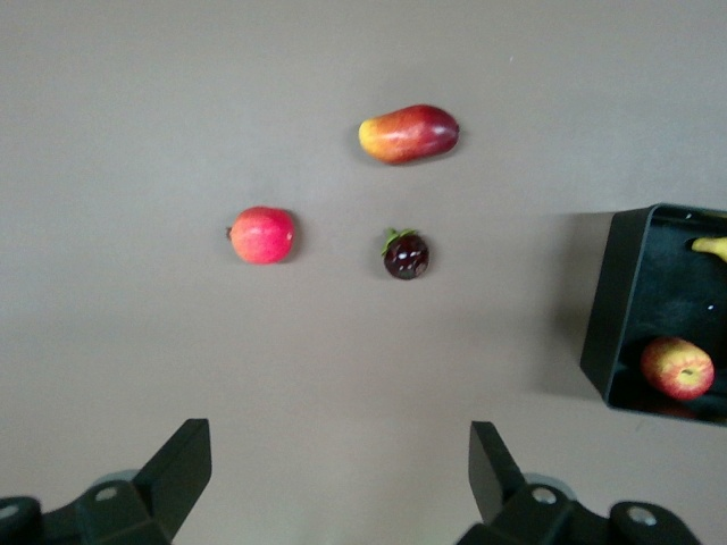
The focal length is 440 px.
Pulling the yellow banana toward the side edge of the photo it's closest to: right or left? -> right
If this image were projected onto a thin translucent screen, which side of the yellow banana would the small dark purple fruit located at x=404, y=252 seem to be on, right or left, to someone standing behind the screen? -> right
